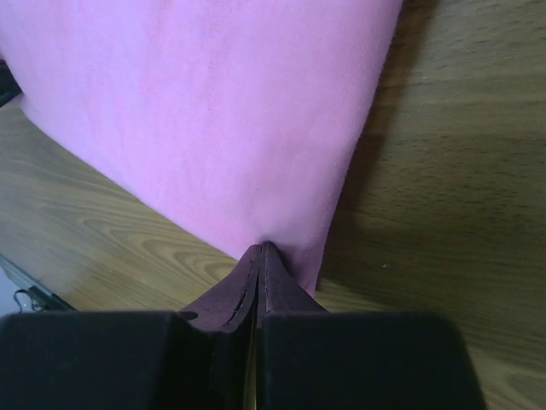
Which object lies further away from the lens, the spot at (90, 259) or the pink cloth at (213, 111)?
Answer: spot at (90, 259)
